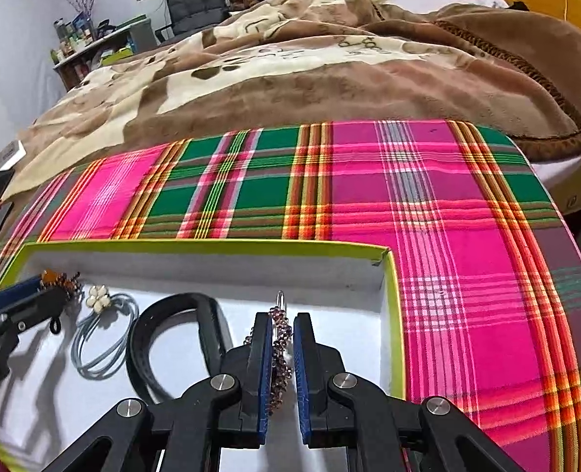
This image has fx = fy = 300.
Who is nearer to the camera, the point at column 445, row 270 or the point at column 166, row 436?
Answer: The point at column 166, row 436
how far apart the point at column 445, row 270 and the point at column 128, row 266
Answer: 7.4 in
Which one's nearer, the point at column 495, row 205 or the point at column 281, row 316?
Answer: The point at column 281, row 316
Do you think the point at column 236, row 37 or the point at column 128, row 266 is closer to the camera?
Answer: The point at column 128, row 266
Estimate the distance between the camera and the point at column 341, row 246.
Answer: 5.3 in
